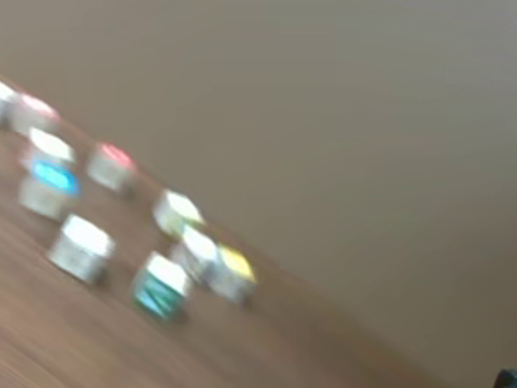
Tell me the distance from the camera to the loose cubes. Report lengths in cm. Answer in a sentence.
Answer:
I'd estimate 41.3 cm.
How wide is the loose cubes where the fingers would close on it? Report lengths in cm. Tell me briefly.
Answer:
The loose cubes: about 4.2 cm.
